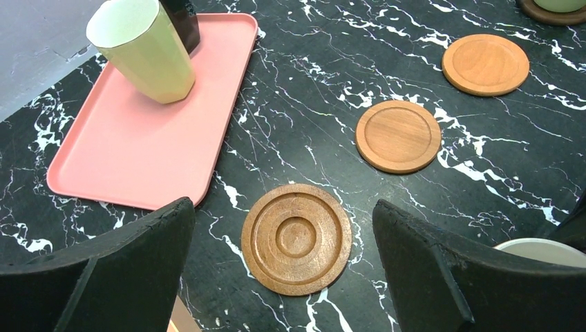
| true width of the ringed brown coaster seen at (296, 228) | 11 cm. |
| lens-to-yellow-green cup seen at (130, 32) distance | 30 cm. |
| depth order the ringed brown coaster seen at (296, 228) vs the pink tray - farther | The pink tray. |
